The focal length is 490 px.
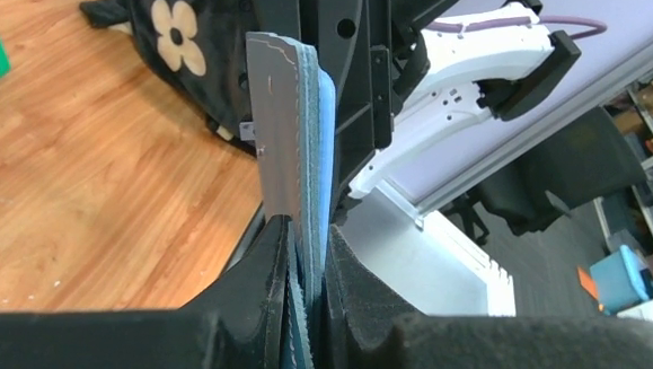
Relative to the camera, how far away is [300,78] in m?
0.104

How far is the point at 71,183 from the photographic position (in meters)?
0.535

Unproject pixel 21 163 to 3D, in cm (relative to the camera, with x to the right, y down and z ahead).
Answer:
(-32.8, -2.3, 50.9)

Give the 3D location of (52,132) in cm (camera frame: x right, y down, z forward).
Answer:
(-31.9, -6.0, 55.1)

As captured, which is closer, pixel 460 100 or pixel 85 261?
pixel 85 261

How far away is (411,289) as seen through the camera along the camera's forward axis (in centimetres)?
85.2

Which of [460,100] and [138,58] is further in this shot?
[138,58]

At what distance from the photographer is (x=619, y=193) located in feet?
16.344

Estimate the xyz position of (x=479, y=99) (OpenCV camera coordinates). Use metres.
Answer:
(0.171, -0.095, 0.546)

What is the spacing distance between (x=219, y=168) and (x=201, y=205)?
0.254 feet

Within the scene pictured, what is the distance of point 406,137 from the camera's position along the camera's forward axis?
58.2 cm

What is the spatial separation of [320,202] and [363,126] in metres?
0.129

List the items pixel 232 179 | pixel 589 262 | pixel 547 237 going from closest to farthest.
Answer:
pixel 232 179, pixel 547 237, pixel 589 262

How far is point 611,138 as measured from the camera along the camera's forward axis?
2.507m

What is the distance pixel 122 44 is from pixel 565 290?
3564mm

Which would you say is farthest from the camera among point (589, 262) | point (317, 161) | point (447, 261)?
point (589, 262)

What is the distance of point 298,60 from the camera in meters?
0.105

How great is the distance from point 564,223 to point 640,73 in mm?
3880

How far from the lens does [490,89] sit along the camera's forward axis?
21.25 inches

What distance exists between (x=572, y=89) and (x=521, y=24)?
402 mm

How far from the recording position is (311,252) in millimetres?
109

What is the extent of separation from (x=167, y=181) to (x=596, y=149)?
2.457m

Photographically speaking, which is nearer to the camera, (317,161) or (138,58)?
(317,161)
